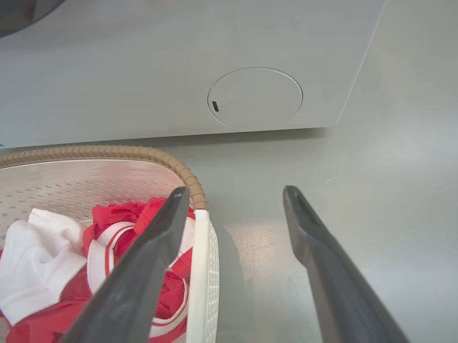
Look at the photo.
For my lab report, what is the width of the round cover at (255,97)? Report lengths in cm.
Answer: 10.8 centimeters
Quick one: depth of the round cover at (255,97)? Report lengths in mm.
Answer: 272 millimeters
